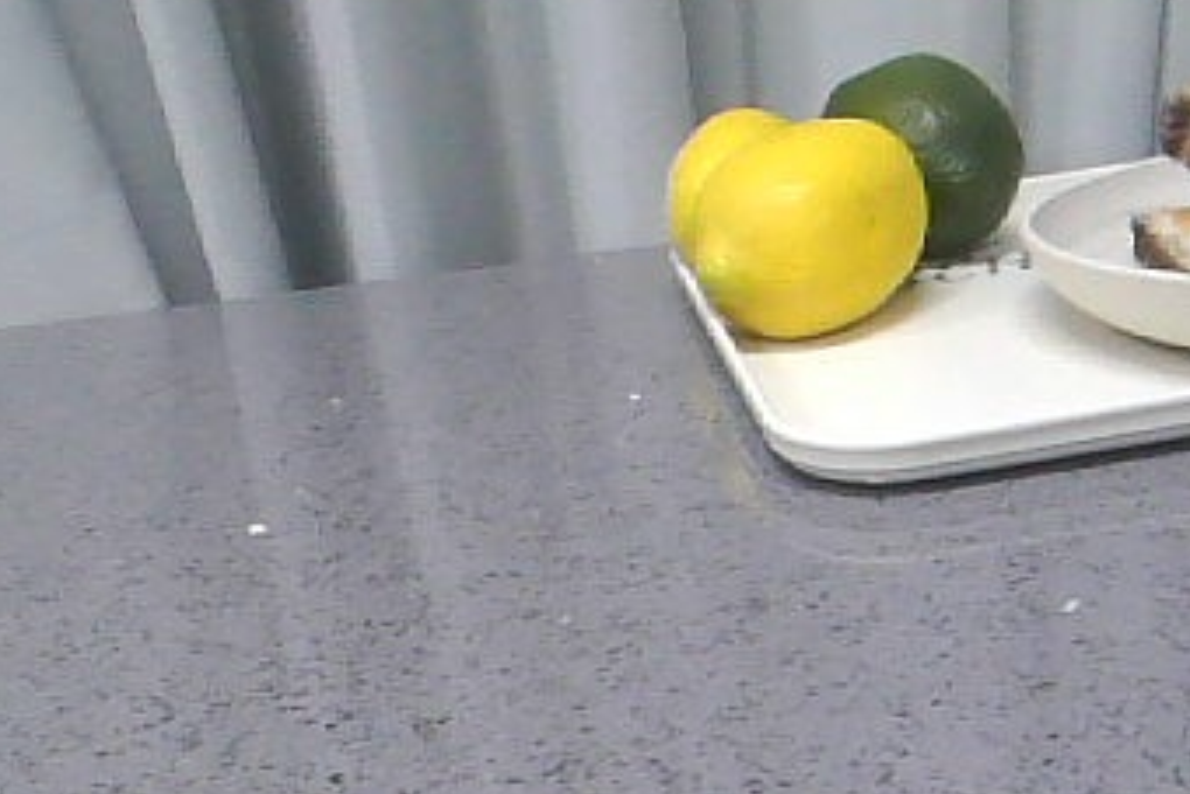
Question: For grasp planning: is the width of the lemon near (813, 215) less than 40 mm? Yes or no?
Answer: no

Question: Give the horizontal direction the lemon has to move in to be centred in the image.
Answer: left

Question: which way should the white tray near (974, 372) move sideways to be horizontally centered in the image? one word please.
Answer: left

